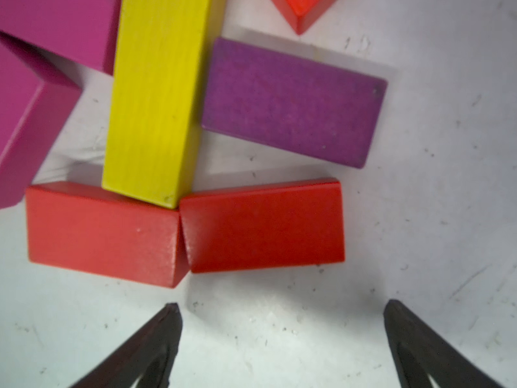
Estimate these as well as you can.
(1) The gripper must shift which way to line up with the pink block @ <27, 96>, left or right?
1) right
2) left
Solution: 2
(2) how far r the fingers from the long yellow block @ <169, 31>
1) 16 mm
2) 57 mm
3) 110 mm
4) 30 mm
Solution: 3
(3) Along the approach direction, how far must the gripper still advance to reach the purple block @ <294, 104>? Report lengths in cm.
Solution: 1.8 cm
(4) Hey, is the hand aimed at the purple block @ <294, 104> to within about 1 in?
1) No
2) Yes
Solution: 1
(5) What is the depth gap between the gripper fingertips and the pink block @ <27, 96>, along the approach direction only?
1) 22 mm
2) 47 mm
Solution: 1
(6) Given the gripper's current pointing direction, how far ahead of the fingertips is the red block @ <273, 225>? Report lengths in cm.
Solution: 0.7 cm
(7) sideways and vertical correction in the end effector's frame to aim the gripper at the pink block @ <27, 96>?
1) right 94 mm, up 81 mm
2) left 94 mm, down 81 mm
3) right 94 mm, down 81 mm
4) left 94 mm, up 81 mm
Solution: 4
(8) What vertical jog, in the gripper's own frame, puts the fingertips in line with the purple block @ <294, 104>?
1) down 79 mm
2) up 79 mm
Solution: 2
